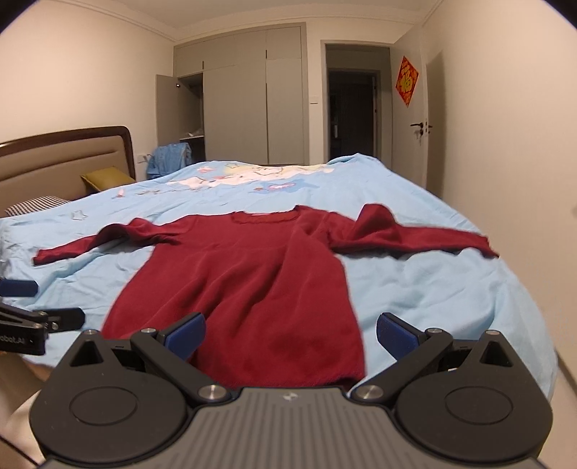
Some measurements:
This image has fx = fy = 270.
**What is the distance between the camera and the spot at <466, 96> (metres)?**
1.65 m.

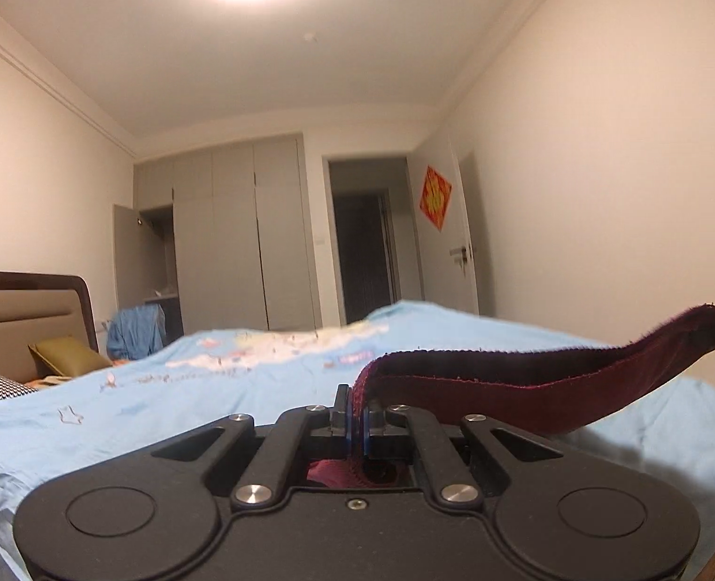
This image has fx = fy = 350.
**What is the distance between the camera and the spot at <282, 291> (metres)?**
3.10 m.

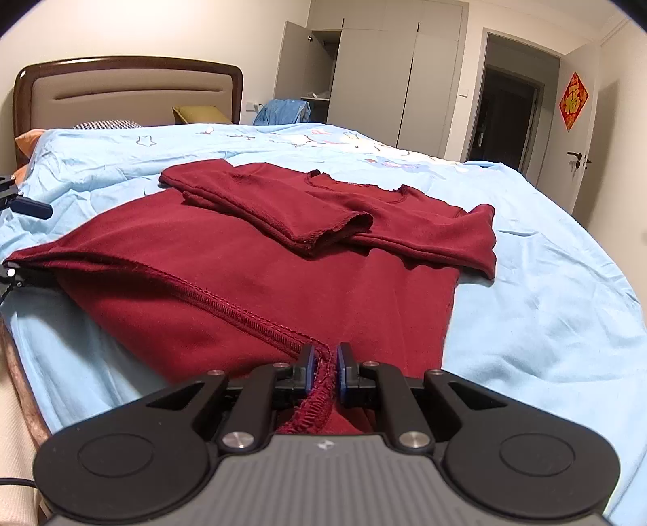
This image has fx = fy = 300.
**What is the distance between the camera and the spot at <92, 336> (metres)?**
0.15 m.

